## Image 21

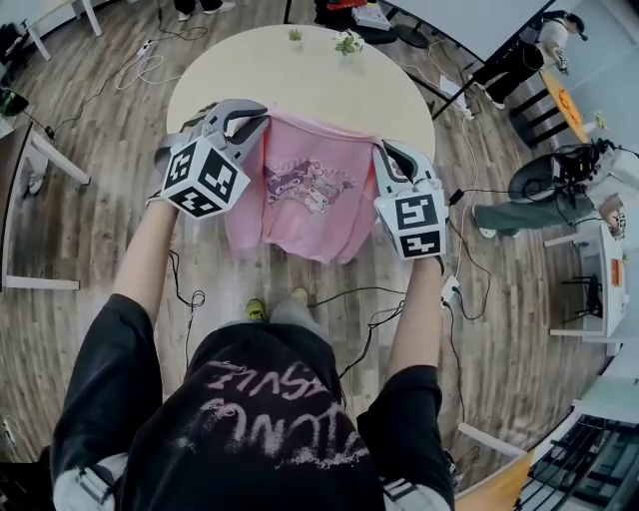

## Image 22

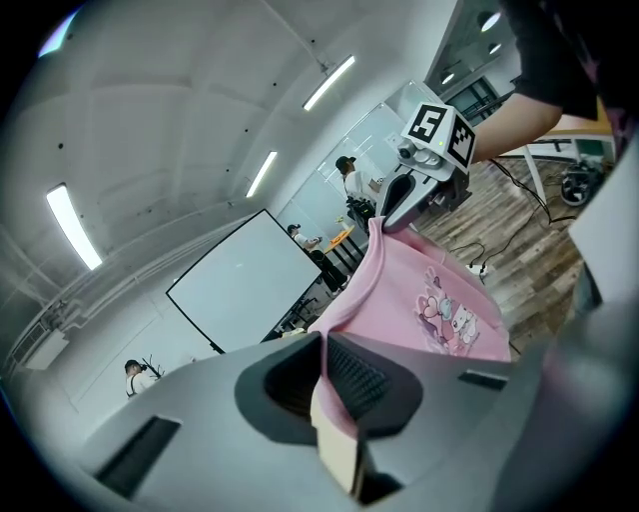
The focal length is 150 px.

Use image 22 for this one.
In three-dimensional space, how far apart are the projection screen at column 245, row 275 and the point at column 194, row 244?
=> 2.25 m or so.
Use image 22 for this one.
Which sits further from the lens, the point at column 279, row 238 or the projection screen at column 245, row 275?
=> The point at column 279, row 238 lies farther out.
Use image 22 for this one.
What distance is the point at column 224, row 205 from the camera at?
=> The camera is 2.86 m from the point at column 224, row 205.
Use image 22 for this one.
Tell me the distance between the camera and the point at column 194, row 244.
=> Roughly 2.48 m.
